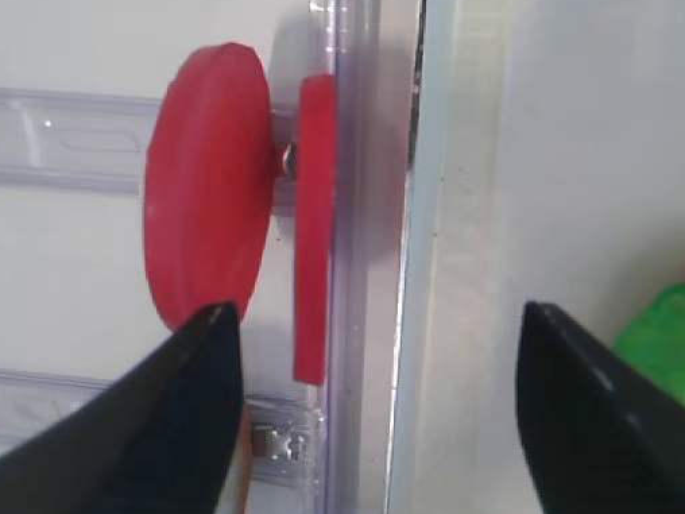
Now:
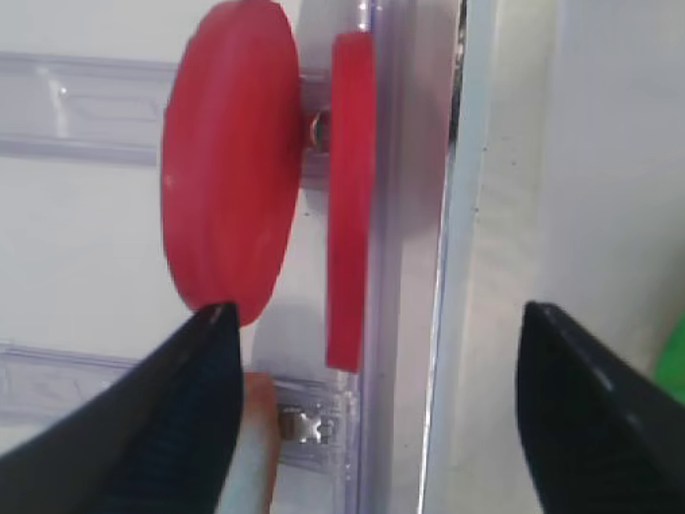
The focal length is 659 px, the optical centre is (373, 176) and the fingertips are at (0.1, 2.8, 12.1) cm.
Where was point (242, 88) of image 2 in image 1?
[218, 127]
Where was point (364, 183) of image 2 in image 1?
[329, 208]
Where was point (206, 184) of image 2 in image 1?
[185, 214]
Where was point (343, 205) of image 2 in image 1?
[309, 228]
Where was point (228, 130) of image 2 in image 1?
[205, 165]
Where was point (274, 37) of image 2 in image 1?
[248, 79]
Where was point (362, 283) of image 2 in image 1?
[326, 300]
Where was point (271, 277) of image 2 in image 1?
[244, 298]
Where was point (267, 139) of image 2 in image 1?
[241, 172]
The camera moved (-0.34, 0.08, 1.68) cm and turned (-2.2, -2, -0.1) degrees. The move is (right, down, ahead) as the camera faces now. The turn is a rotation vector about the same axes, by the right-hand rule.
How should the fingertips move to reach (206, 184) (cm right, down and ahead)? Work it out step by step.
In image 1: (185, 214)
Lens distortion: small
With the camera's turn undone = (185, 214) rotated by (2.2, 2, 0.1) degrees = (210, 188)
Shift in x = 210 - 206 = 4 px, too small to triangulate
Estimated depth: about 12.7 cm
Right of the camera = (x - centre x) * depth / focal length = (206 - 373) * 12.7 / 659 = -3.2 cm
Down from the camera = (y - centre y) * depth / focal length = (184 - 176) * 12.7 / 659 = 0.2 cm
Offset = (right, down, depth) - fingertips = (-3.2, 0.2, 12.7) - (0.1, 2.8, 12.1) = (-3.3, -2.6, 0.6) cm
Between the fingers? no
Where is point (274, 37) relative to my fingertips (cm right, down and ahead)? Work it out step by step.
In image 1: (248, 79)
Lens distortion: small
With the camera's turn undone = (248, 79) rotated by (2.2, 2, 0.1) degrees = (271, 53)
Shift in y = 53 - 37 = 16 px
Pixels from centre = 53 - 176 = -123 px
Depth = (focal length * move down - pixels from centre * move ahead) / shift = (659 * 0.08 - (-123) * 1.68) / 16 = (52.72 - (-206.64)) / 16 = 259.36 / 16 = 16.2 cm
Right of the camera = (x - centre x) * depth / focal length = (274 - 373) * 16.2 / 659 = -2.4 cm
Down from the camera = (y - centre y) * depth / focal length = (37 - 176) * 16.2 / 659 = -3.4 cm
Offset = (right, down, depth) - fingertips = (-2.4, -3.4, 16.2) - (0.1, 2.8, 12.1) = (-2.5, -6.2, 4.1) cm
Between the fingers? no
